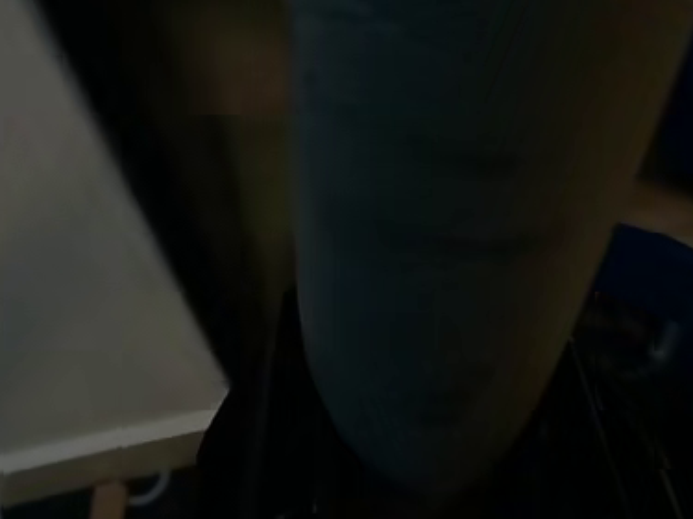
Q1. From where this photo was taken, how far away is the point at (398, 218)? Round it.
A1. 0.05 m.

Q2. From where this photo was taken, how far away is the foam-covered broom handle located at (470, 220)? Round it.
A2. 0.05 m.

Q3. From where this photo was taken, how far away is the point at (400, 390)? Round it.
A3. 0.07 m.

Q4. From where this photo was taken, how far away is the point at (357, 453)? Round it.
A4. 0.07 m.

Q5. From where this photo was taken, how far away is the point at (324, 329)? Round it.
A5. 0.07 m.

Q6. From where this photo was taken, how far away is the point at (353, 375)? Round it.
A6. 0.07 m.

